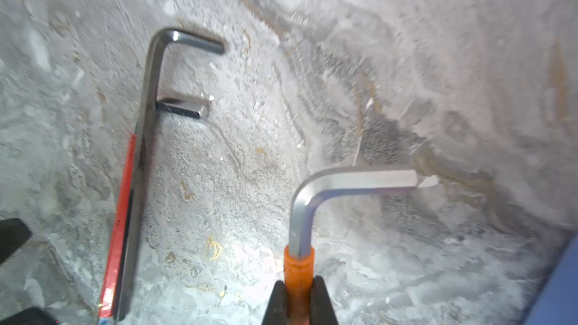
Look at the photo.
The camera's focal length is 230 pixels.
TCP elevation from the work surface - 6.6 cm
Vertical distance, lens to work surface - 16.0 cm
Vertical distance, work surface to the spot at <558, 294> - 1.6 cm
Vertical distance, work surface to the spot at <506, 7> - 0.0 cm
